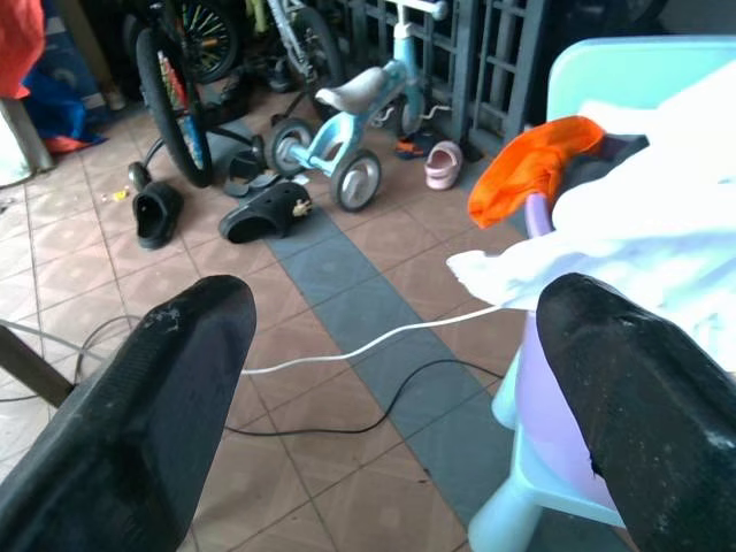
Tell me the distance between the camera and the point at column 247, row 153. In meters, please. 1.42 meters
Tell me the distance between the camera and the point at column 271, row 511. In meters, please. 0.80 meters
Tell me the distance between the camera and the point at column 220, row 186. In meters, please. 1.41 meters
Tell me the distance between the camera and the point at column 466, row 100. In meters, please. 1.32 meters
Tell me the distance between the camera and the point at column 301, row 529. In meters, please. 0.78 meters
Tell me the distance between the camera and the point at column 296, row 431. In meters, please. 0.89 meters
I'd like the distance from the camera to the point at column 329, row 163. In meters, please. 1.26 meters
